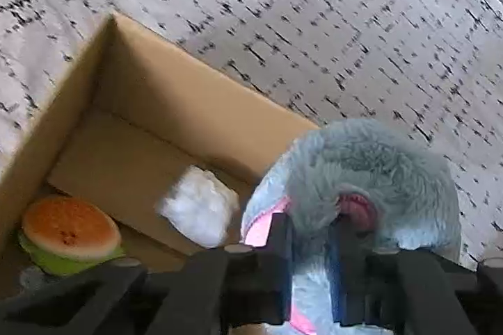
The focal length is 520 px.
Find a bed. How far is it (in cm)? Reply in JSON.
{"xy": [318, 1], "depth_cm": 51.7}
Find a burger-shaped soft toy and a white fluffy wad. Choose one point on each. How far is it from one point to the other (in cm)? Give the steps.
Burger-shaped soft toy: pixel (67, 231), depth ≈ 25.6 cm
White fluffy wad: pixel (200, 203), depth ≈ 30.5 cm
Gap across the image ≈ 6.7 cm
Depth gap = 30.5 − 25.6 = 4.9 cm
Distance = √(gap across the image² + depth gap²) = √(6.7² + 4.9²) = 8.3 cm
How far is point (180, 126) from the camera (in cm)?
32.9
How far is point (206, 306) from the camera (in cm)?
7.7
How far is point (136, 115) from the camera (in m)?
0.33
